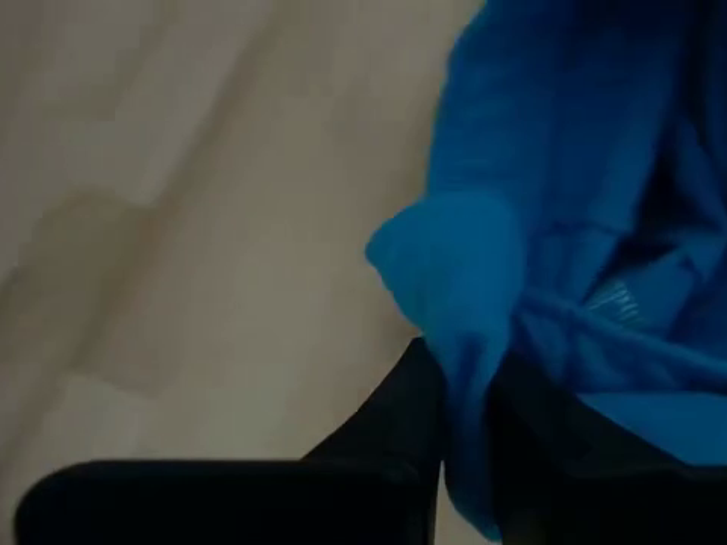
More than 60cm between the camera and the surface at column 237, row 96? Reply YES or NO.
NO
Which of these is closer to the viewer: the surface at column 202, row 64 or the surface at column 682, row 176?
The surface at column 682, row 176 is closer.
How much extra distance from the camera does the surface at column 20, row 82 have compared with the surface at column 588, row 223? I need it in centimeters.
Around 10.3cm deeper.
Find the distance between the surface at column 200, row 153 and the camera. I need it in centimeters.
The depth is 24.7cm.
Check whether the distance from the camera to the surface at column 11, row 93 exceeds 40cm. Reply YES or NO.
NO
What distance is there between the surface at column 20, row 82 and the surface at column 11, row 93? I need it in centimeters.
Just about 0.7cm.
